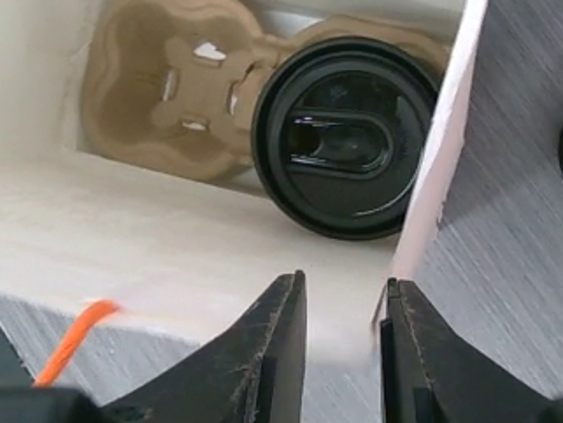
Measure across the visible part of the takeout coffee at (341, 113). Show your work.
True size ~ 8.4 cm
Edges: (313, 229), (361, 37)
Size in the image = sqrt((361 - 313)**2 + (229 - 37)**2) = 198 px
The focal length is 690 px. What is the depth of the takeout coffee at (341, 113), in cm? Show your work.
Distance from the camera = focal length * true size / size in the image = 690 * 8.4 / 198 = 29.3 cm
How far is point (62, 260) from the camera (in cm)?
19.6
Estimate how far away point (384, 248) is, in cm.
30.2
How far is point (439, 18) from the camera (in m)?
0.29
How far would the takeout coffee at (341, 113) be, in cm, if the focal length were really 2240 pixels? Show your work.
Distance from the camera = focal length * true size / size in the image = 2240 * 8.4 / 198 = 95.0 cm
